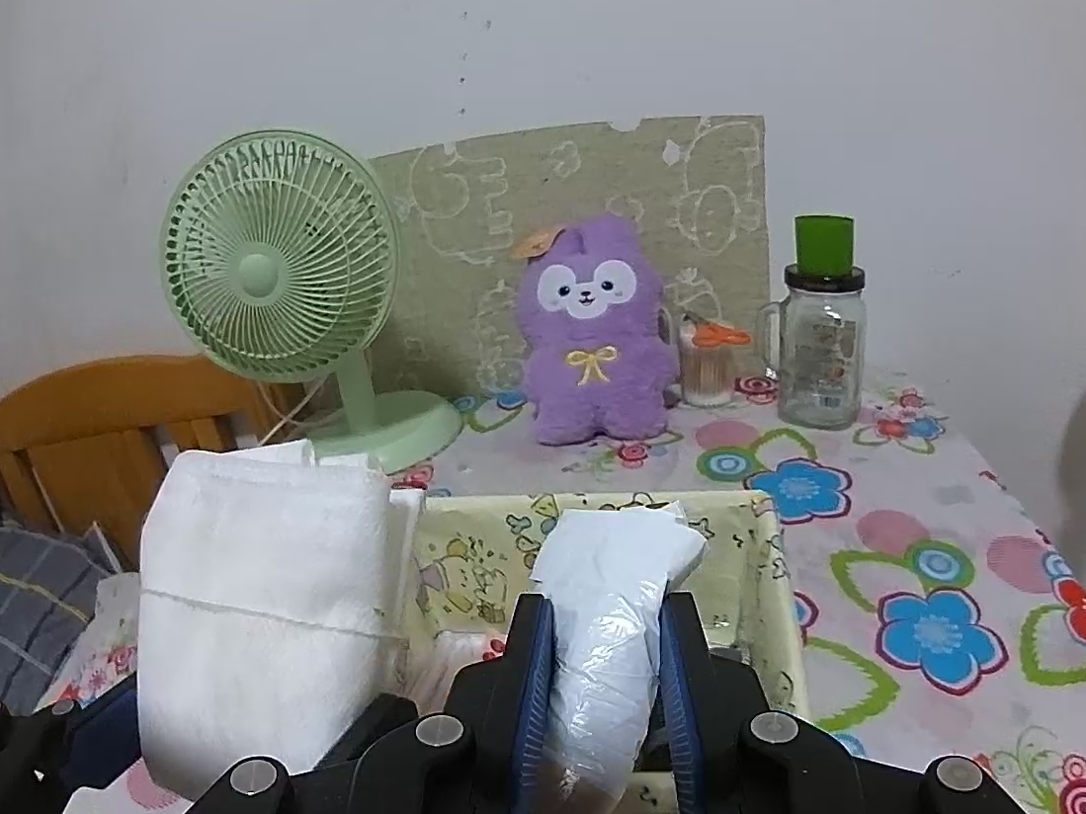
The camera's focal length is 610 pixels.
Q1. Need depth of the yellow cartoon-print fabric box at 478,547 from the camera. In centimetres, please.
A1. 29.5 cm

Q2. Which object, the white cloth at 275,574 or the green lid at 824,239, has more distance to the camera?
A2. the green lid

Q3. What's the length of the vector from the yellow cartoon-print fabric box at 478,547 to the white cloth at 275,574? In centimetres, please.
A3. 18.6 cm

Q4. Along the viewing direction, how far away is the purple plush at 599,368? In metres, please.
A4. 0.518 m

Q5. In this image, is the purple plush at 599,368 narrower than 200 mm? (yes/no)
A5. yes

